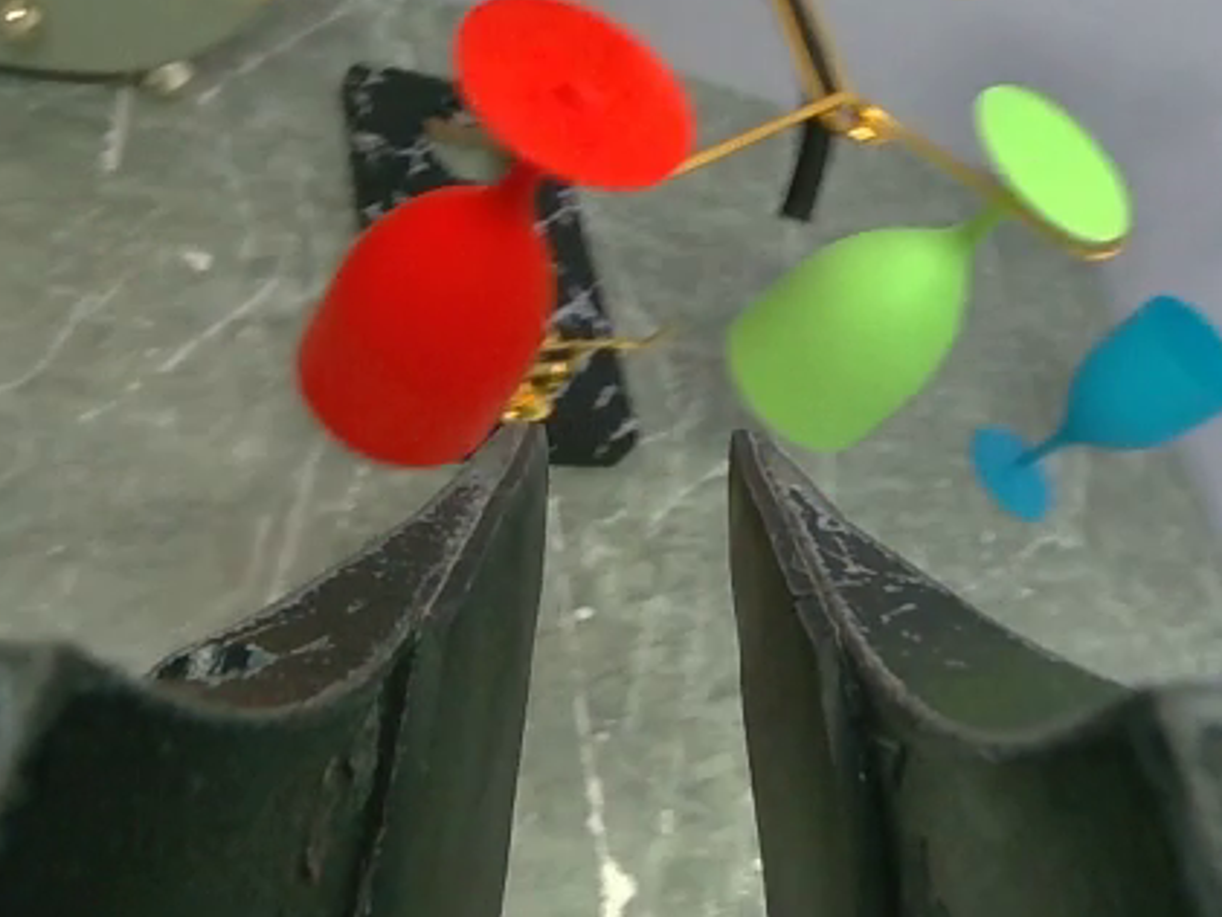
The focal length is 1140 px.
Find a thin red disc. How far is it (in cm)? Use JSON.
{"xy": [564, 85], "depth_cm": 32.6}
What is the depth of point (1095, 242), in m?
0.420
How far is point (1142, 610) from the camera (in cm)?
78.9
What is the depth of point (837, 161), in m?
0.937
